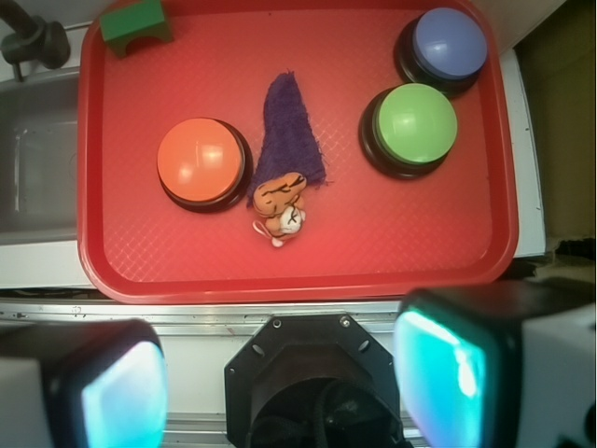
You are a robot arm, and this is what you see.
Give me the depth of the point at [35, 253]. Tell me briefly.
The estimated depth of the point at [35, 253] from the camera is 28.7 centimeters.
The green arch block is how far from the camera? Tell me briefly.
The green arch block lies at roughly 27.5 centimeters from the camera.
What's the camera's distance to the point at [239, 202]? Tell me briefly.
Seen from the camera, the point at [239, 202] lies at a depth of 29.0 centimeters.
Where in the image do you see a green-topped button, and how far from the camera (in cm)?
[415, 122], 25.9 centimeters
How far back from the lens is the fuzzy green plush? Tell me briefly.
No fuzzy green plush in view, so I can't say.
